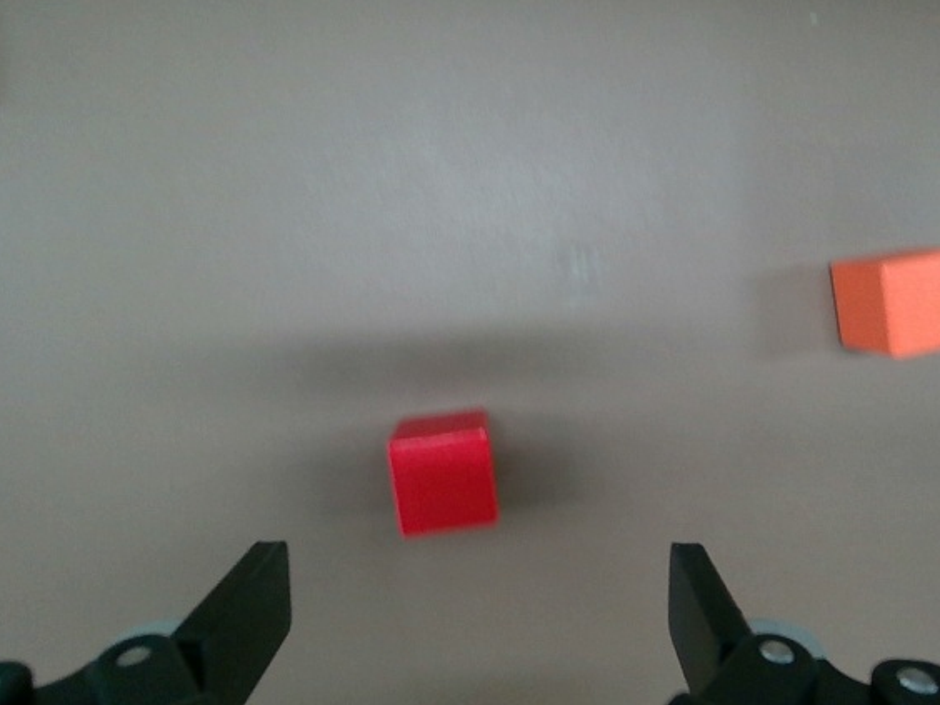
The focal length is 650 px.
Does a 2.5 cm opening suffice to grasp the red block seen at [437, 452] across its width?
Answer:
no
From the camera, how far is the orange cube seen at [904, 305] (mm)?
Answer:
329 mm
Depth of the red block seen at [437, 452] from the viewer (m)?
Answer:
0.317 m
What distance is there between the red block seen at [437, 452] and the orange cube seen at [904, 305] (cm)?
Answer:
24.8 cm
